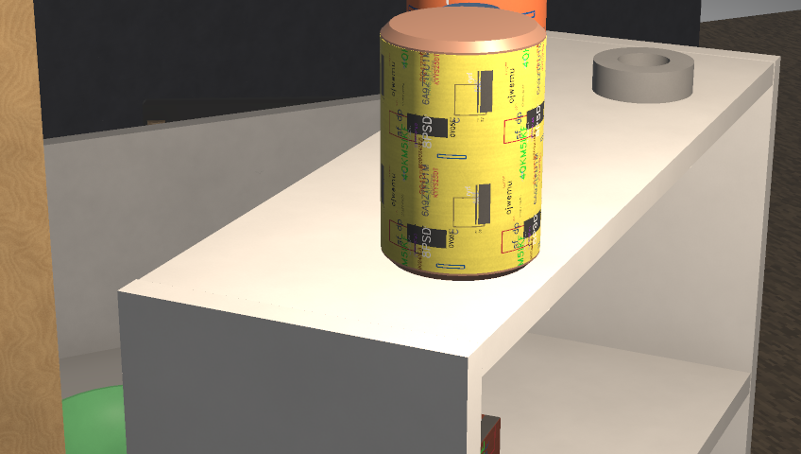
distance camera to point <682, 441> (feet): 4
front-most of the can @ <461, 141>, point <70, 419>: can @ <461, 141>
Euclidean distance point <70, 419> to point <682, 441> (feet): 2
